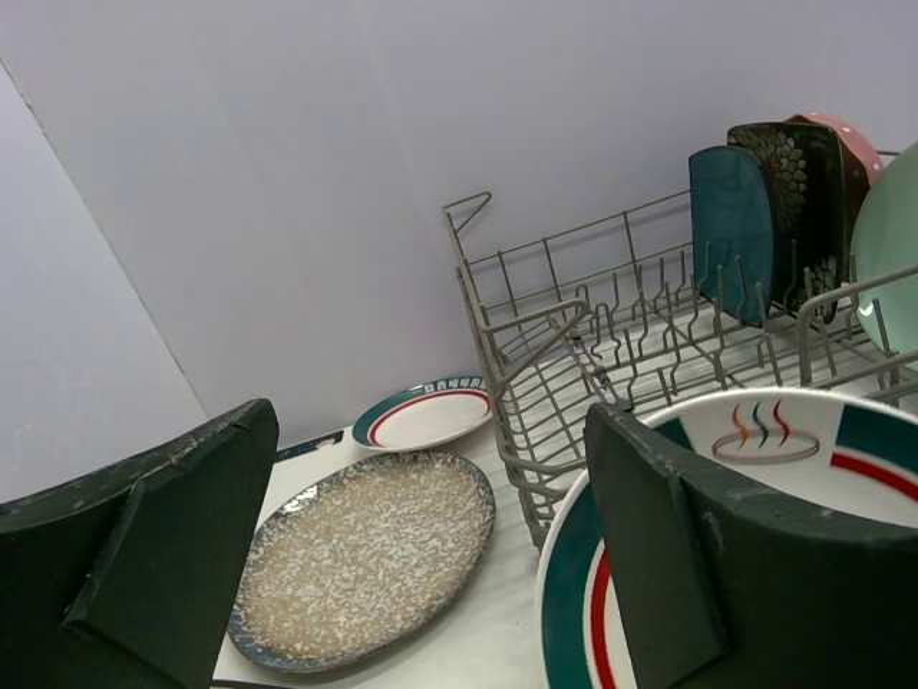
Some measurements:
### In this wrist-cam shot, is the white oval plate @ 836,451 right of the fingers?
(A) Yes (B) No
(A)

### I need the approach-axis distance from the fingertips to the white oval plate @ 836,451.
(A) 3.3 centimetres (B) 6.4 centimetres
(A)

